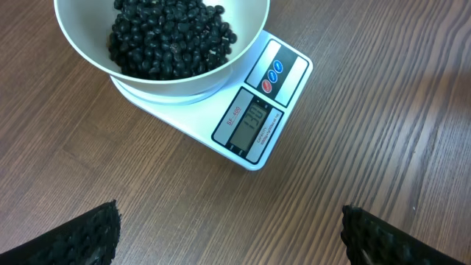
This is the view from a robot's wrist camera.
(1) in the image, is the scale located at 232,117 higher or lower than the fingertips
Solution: higher
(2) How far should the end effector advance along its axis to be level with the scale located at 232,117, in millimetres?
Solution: roughly 164 millimetres
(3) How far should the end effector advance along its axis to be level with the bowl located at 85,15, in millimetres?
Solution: roughly 156 millimetres
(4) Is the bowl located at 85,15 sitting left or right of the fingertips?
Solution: left
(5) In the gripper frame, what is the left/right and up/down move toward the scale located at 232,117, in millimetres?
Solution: left 3 millimetres, down 24 millimetres
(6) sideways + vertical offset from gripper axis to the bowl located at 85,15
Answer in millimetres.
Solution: left 129 millimetres, up 73 millimetres
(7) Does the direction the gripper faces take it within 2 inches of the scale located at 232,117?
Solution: yes
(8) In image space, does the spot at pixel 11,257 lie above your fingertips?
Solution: no
